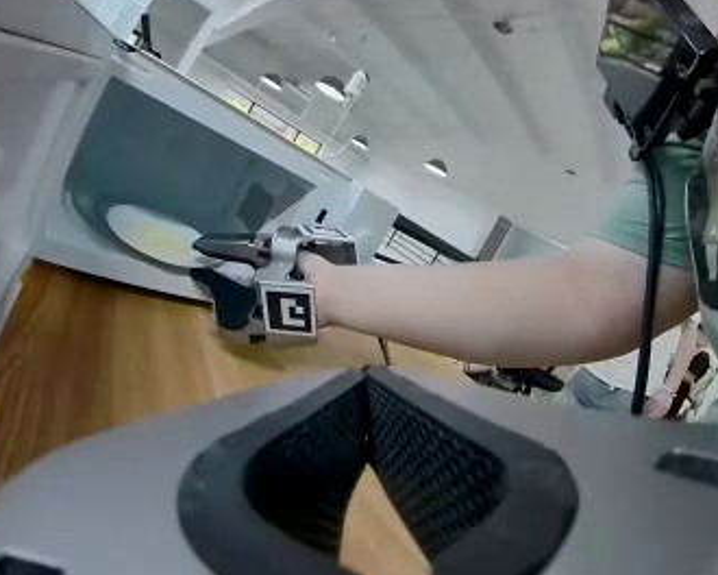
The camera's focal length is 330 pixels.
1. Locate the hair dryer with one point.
The camera can't see the hair dryer from here.
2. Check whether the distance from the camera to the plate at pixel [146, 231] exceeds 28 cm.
Yep.
